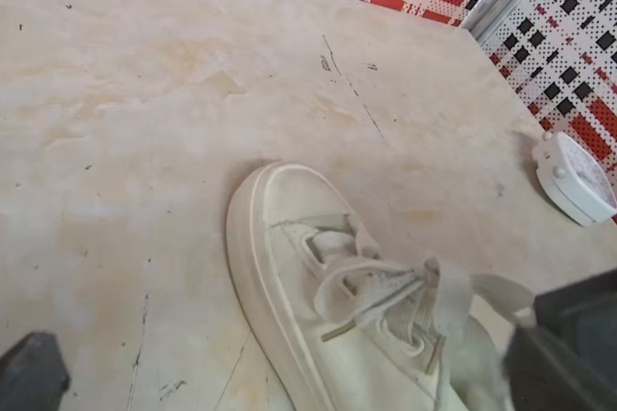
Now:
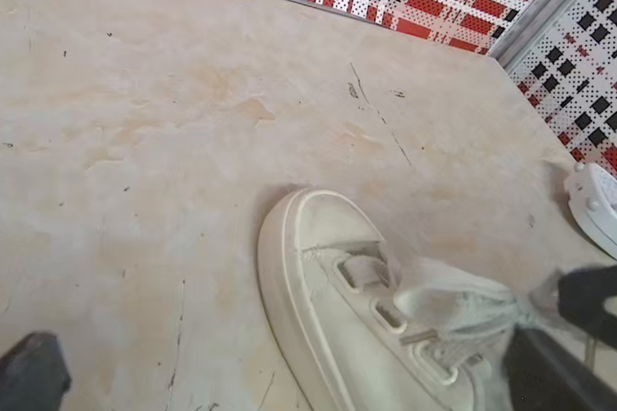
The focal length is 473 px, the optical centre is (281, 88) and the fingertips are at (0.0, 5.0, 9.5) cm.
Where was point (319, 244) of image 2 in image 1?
[288, 219]
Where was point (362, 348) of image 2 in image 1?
[329, 322]
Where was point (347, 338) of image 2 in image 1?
[314, 312]
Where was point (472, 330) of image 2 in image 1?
[437, 301]
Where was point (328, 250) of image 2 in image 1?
[296, 225]
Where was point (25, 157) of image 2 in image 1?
out of view
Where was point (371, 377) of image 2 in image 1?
[338, 350]
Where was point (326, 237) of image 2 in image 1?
[295, 212]
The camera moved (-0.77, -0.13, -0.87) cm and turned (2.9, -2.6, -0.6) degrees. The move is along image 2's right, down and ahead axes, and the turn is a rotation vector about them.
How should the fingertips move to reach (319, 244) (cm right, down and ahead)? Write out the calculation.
Same point in image 1: (288, 219)
Lens distortion: small
Without the rotation = (288, 219) rotated by (-2.9, 2.6, 0.6) degrees = (308, 246)
Parallax in x = 308 - 319 = -11 px
Pixels from centre = 308 - 281 = 27 px
Depth = (focal length × move right - pixels from centre × move ahead) / parallax = (473 × (-0.77) - 27 × (-0.87)) / (-11) = (-364.21 - (-23.49)) / (-11) = -340.72 / (-11) = 31.0 cm
Right of the camera ≈ 2.5 cm
Down from the camera ≈ 9.5 cm
From the fingertips = (right, down, depth) - fingertips = (2.5, 9.5, 31.0) - (0.0, 5.0, 9.5) = (2.5, 4.5, 21.5) cm
Between the fingers? no
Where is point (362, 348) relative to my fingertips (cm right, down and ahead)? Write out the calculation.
Same point in image 1: (329, 322)
Lens distortion: small
Without the rotation = (329, 322) rotated by (-2.9, 2.6, 0.6) degrees = (350, 355)
Parallax in x = 350 - 362 = -12 px
Pixels from centre = 350 - 281 = 69 px
Depth = (focal length × move right - pixels from centre × move ahead) / parallax = (473 × (-0.77) - 69 × (-0.87)) / (-12) = (-364.21 - (-60.03)) / (-12) = -304.18 / (-12) = 25.3 cm
Right of the camera ≈ 4.3 cm
Down from the camera ≈ 13.1 cm
From the fingertips = (right, down, depth) - fingertips = (4.3, 13.1, 25.3) - (0.0, 5.0, 9.5) = (4.3, 8.1, 15.8) cm
Between the fingers? no
